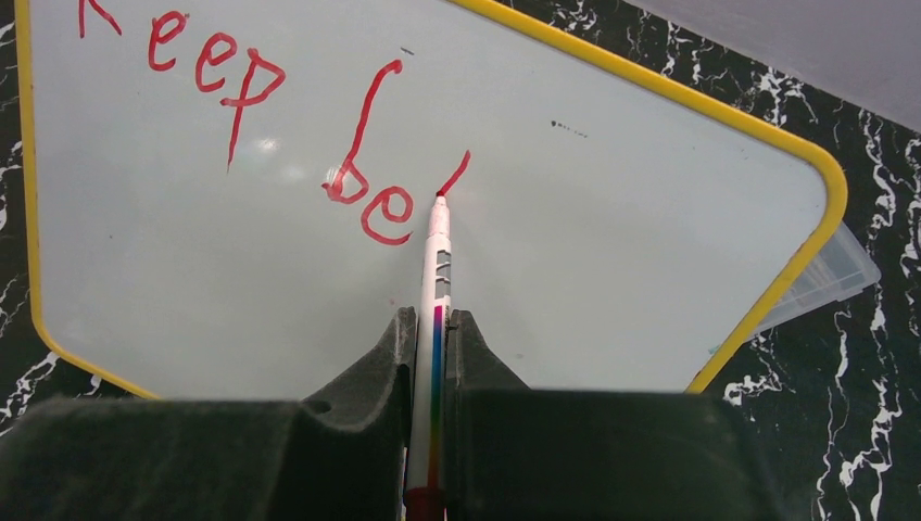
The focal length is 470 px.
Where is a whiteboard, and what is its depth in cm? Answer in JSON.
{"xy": [647, 211], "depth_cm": 18.7}
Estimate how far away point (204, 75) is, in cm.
20.3
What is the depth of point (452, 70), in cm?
18.2
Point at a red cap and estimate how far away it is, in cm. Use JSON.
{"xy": [420, 499], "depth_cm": 9.8}
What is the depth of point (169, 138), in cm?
21.8
